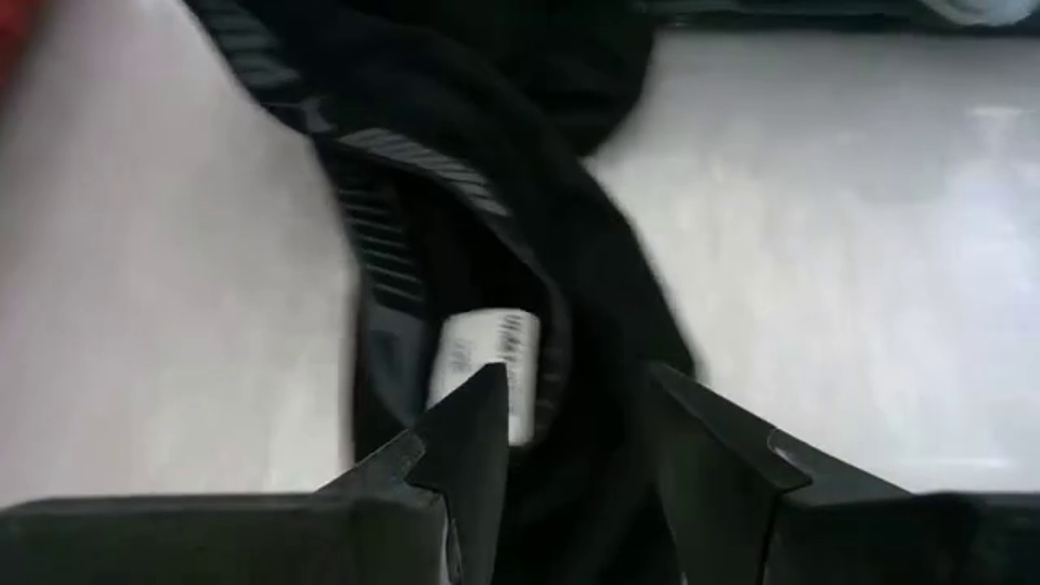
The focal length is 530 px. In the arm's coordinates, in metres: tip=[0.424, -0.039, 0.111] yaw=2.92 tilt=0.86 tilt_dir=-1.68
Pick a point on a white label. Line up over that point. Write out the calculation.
White label: pixel (504, 342)
Going straight down, the gripper lands at: (587, 475)
Gap right in the picture ≈ -0.028 m
Gap up in the picture ≈ 0.046 m
Picture right, in the arm's axes = (cos(yaw), sin(yaw)) = (cos(2.92), sin(2.92)) = (-0.976, 0.220)
Picture up, in the arm's axes = (-sin(yaw), cos(yaw)) = (-0.220, -0.976)
Move = gap right * picture right + gap up * picture up = -0.028 * (-0.976, 0.220) + 0.046 * (-0.220, -0.976) = (0.017, -0.051) m
New position = tip + move = (0.424, -0.039) + (0.017, -0.051) = (0.441, -0.090) m
Length of the move = sqrt(0.017^2 + (-0.051)^2) = 0.054 m
Lined up already (within 0.02 m)? 0.054 >= 0.02, so no
